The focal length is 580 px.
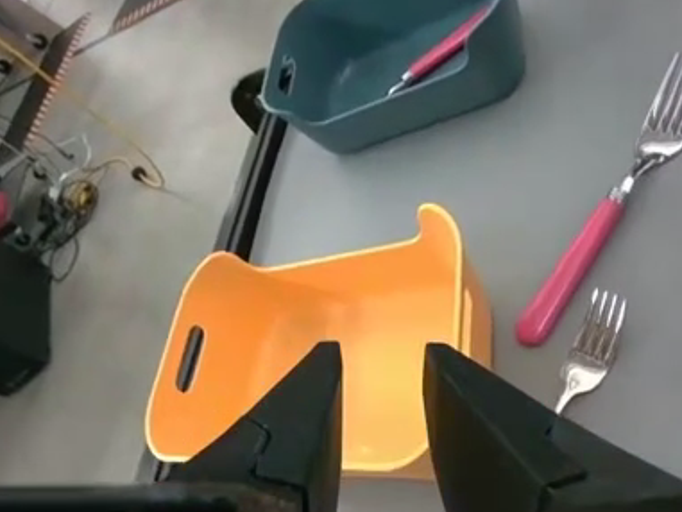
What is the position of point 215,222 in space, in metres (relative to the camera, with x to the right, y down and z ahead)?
(-0.453, -0.119, 2.090)

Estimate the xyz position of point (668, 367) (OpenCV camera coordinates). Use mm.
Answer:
(160, 55, 283)

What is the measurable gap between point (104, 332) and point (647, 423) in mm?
2128

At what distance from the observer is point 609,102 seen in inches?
15.00

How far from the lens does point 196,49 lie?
2.948 meters

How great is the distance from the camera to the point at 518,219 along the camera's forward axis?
1.230 ft

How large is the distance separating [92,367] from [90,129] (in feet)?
5.462

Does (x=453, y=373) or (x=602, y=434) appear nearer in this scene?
(x=453, y=373)

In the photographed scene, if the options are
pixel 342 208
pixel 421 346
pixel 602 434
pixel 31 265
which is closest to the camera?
pixel 602 434

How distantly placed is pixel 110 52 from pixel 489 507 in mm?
4110

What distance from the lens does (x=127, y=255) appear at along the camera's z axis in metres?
2.316

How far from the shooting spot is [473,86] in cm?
41.8

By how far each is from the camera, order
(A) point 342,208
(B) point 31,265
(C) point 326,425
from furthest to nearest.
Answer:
(B) point 31,265 > (A) point 342,208 > (C) point 326,425

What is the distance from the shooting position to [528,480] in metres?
0.064

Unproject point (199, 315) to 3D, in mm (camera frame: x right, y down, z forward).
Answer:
(-99, 42, 402)

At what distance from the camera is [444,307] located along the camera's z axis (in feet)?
1.209

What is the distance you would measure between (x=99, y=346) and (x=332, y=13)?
74.35 inches

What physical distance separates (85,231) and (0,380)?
29.47 inches

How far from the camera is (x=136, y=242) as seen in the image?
7.640 feet

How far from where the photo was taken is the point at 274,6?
8.837ft

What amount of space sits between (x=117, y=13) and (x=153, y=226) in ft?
7.962

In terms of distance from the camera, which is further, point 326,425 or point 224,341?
point 224,341

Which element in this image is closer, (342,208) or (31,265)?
(342,208)
